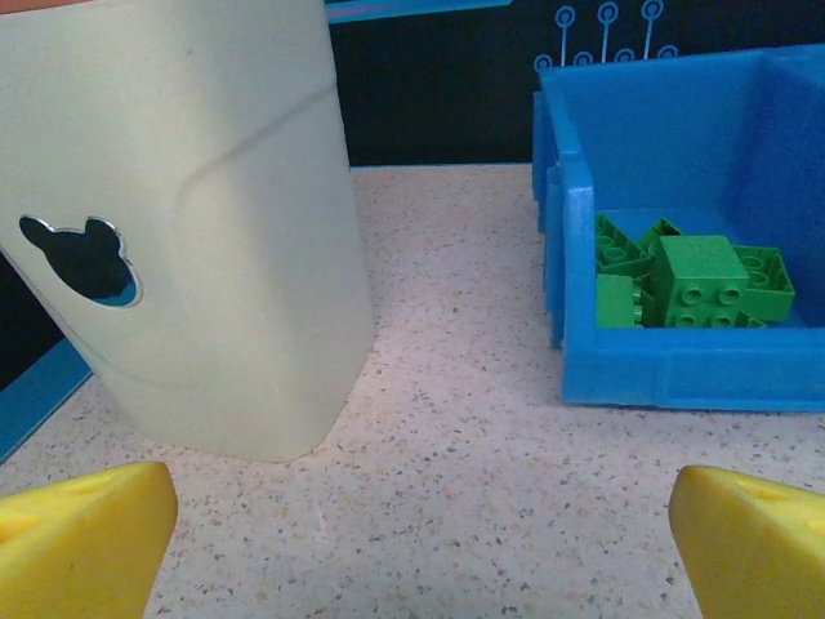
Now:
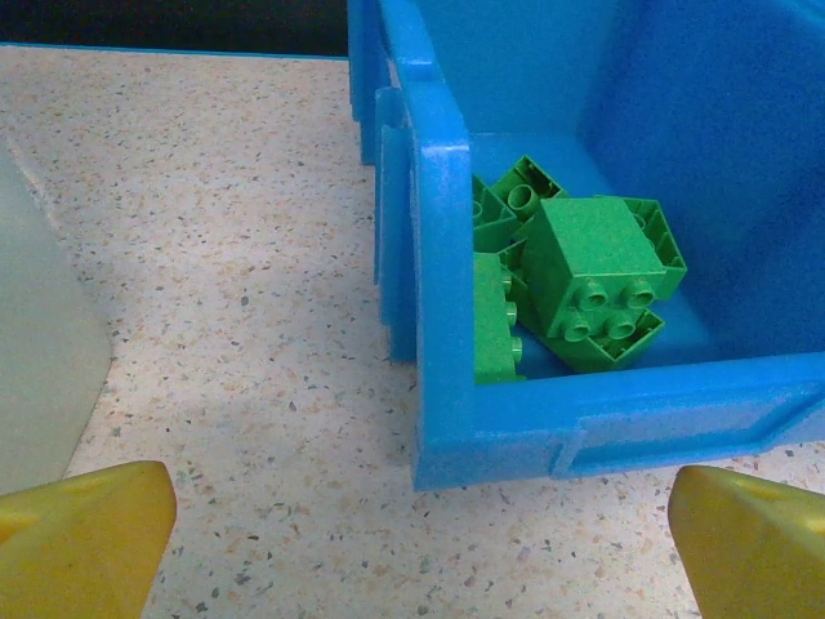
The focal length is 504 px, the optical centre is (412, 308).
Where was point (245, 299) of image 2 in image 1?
[455, 309]
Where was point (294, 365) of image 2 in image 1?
[486, 347]
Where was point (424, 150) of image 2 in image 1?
[570, 190]
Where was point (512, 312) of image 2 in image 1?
[638, 312]
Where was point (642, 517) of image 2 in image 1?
[739, 458]
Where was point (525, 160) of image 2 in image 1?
[661, 221]
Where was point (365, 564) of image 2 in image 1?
[527, 454]
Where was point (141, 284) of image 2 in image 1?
[391, 298]
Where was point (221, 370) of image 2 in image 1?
[439, 346]
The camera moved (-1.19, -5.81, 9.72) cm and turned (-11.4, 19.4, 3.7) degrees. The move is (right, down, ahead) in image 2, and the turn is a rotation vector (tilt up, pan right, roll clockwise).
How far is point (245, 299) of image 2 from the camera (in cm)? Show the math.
Same point in image 1: (455, 309)
Lens distortion: small
Without the rotation = (455, 309) rotated by (11.4, -19.4, -3.7) degrees = (277, 208)
Disparity in y = 208 − 299 = -91 px
Pixels from centre = 208 − 308 = -100 px
Depth = (focal length × move down − pixels from centre × move ahead) / disparity = (504 × (-5.81) − (-100) × 9.72) / (-91) = (-2928.24 − (-972)) / (-91) = -1956.24 / (-91) = 21.5 cm
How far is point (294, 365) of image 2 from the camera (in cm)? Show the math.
Same point in image 1: (486, 347)
Lens distortion: small
Without the rotation = (486, 347) rotated by (11.4, -19.4, -3.7) degrees = (312, 246)
Disparity in y = 246 − 365 = -119 px
Pixels from centre = 246 − 308 = -62 px
Depth = (focal length × move down − pixels from centre × move ahead) / disparity = (504 × (-5.81) − (-62) × 9.72) / (-119) = (-2928.24 − (-602.64)) / (-119) = -2325.6 / (-119) = 19.5 cm
